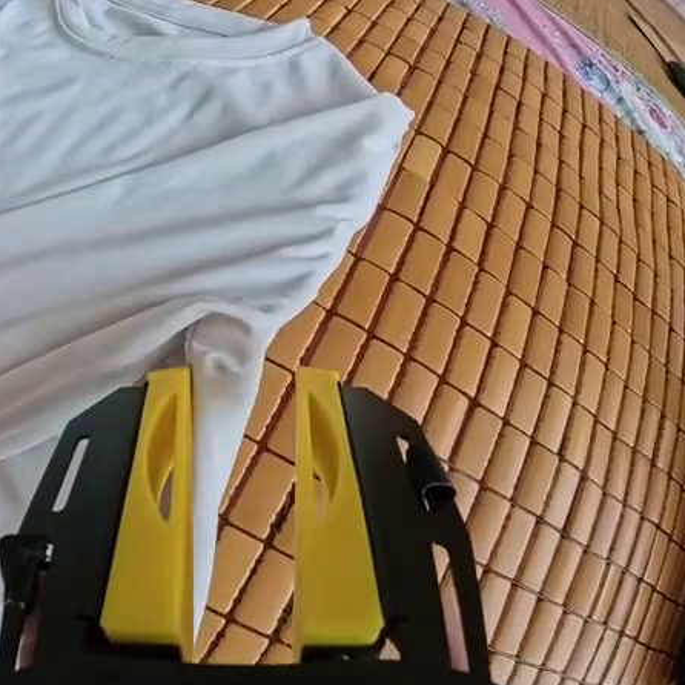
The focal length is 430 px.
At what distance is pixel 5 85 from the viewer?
0.216 metres

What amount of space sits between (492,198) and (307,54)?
0.166 metres

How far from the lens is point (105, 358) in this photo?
18.6 centimetres

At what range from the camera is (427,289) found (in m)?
0.259

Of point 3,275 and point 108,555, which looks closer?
point 108,555

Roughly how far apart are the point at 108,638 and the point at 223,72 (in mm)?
307

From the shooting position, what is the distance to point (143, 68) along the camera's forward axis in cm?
24.0

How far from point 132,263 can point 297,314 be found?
0.303ft

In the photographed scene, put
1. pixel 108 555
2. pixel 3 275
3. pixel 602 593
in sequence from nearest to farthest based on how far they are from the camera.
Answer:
pixel 108 555, pixel 3 275, pixel 602 593

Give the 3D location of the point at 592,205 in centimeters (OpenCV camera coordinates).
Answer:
(21.9, -11.7, 33.7)

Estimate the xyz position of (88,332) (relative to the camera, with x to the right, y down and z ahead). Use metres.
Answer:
(-0.128, -0.007, 0.191)

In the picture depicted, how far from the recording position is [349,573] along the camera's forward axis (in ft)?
0.215

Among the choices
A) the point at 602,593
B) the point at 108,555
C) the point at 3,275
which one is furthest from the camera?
the point at 602,593

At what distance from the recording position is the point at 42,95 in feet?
0.726

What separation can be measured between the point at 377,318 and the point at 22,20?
379 millimetres

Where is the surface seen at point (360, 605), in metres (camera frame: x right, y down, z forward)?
(0.004, 0.041, 0.061)

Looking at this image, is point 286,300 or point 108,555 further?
point 286,300

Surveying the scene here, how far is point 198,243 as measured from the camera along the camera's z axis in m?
0.216

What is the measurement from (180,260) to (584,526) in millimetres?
300

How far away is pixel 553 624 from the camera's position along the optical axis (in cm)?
22.8

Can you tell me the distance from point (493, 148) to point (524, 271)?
10.4cm

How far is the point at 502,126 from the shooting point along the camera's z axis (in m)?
0.329

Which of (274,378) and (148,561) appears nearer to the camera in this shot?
(148,561)
